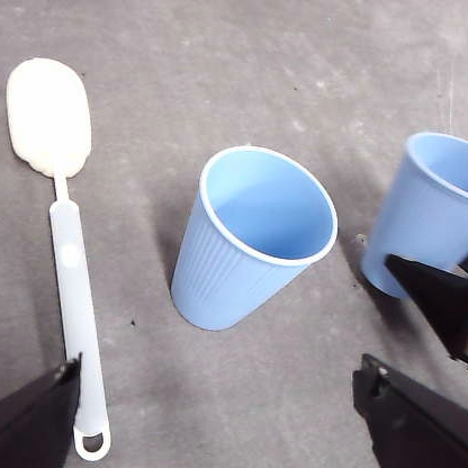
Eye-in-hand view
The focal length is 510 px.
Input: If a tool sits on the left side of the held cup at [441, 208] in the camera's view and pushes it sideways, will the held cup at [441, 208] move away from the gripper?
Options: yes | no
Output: yes
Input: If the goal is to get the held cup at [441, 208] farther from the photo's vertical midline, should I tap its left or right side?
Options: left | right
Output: left
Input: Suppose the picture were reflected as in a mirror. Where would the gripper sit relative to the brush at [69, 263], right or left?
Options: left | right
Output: left
